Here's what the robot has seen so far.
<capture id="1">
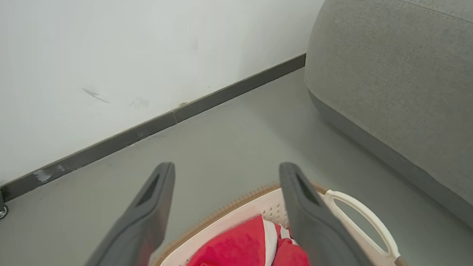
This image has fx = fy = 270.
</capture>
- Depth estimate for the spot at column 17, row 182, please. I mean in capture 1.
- That's 649 mm.
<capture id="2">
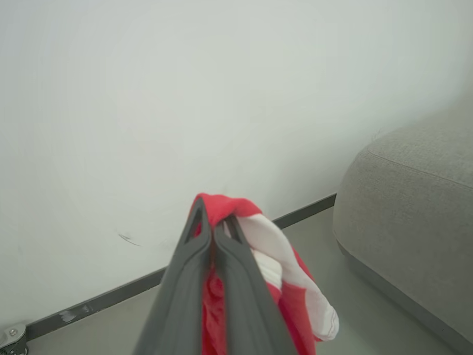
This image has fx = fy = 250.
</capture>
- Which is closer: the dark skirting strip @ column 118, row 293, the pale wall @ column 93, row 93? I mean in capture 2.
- The pale wall, it seems.
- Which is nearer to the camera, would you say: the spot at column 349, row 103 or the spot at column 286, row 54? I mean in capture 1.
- The spot at column 349, row 103 is nearer.
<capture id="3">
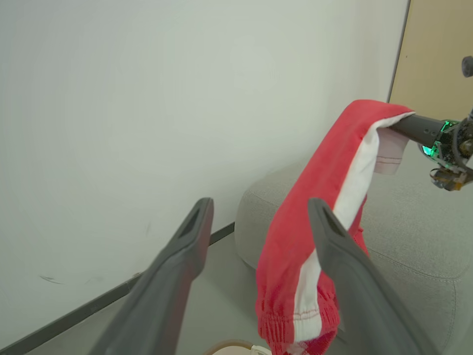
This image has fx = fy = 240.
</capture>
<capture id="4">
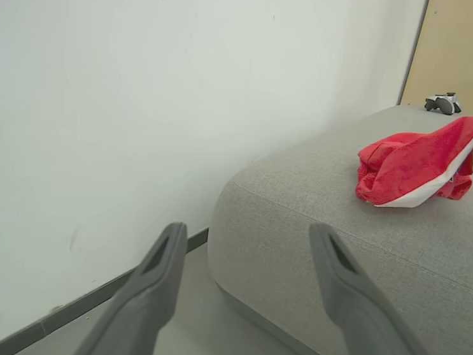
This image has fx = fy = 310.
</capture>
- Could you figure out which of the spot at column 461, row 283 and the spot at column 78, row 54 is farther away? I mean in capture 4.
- My answer is the spot at column 78, row 54.
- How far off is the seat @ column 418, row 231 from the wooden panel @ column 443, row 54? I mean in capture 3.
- I'd say 1683 mm.
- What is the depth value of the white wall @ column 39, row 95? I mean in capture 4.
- It's 555 mm away.
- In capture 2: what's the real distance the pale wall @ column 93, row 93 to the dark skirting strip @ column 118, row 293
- 525 mm or so.
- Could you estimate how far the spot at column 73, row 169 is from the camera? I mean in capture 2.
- Roughly 512 mm.
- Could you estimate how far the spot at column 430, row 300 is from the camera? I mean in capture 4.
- Looks like 366 mm.
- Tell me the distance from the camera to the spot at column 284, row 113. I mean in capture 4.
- I'd estimate 1105 mm.
